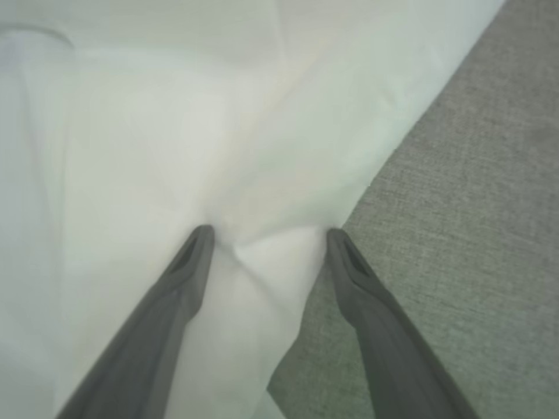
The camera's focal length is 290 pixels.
Input: Give me the depth of the garment near 118,145.
A. 10.5 cm B. 15.6 cm
Output: A
Input: Can you tell how far point 109,266 is from the camera?
A. 27.9 cm B. 16.6 cm C. 46.9 cm D. 9.9 cm
Output: D
Input: Guess how far point 207,18 is from the lens.
A. 16.3 cm B. 23.9 cm C. 11.1 cm
Output: C
